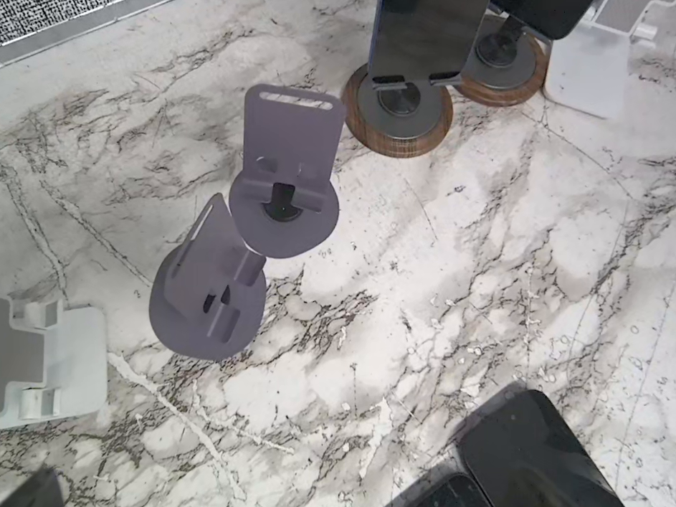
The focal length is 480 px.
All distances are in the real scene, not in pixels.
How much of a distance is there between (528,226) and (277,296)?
0.204 metres

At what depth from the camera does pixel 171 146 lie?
1.238 ft

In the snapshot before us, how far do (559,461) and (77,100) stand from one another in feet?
1.434

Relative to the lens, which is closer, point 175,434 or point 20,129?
point 175,434

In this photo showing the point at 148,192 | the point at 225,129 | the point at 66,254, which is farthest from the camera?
the point at 225,129

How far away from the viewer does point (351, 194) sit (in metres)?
0.386

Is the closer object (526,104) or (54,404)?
(54,404)

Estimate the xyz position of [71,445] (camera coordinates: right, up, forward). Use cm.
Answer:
(-17.4, -11.6, 29.9)

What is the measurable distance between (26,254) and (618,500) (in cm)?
42.6

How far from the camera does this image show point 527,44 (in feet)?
1.462

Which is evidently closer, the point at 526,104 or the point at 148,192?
the point at 148,192

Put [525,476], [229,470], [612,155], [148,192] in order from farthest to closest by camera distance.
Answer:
1. [612,155]
2. [148,192]
3. [229,470]
4. [525,476]

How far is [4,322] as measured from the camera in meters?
0.261

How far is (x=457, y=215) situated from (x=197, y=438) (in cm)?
24.6

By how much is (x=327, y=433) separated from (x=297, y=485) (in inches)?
1.37

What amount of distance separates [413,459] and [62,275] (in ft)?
0.893

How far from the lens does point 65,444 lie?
299mm

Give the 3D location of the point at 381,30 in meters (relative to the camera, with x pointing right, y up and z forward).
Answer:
(0.027, 0.139, 0.318)

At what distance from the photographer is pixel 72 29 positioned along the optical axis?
0.409m

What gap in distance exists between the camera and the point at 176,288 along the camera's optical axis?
237 millimetres

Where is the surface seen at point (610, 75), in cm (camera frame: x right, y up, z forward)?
(23.6, 14.9, 45.1)

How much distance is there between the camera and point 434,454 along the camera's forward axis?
334 mm

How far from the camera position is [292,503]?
31.1 cm
